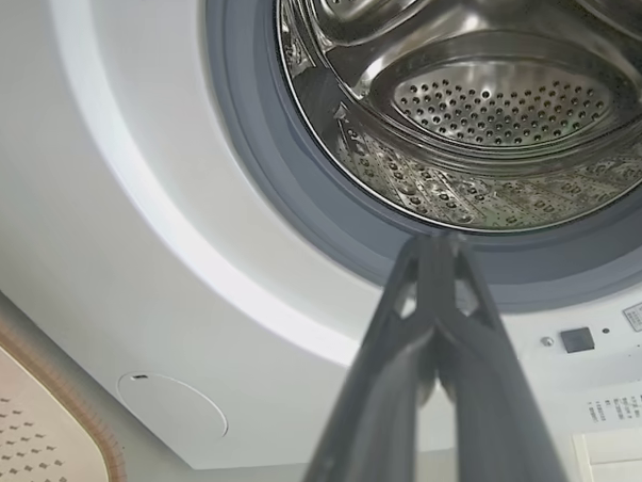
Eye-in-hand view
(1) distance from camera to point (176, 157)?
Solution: 39.4 cm
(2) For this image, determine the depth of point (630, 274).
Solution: 32.7 cm
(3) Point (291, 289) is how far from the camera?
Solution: 44.0 cm
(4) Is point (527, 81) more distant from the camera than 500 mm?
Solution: yes
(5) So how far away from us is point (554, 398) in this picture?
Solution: 39.8 cm
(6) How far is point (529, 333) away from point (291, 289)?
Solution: 19.2 cm
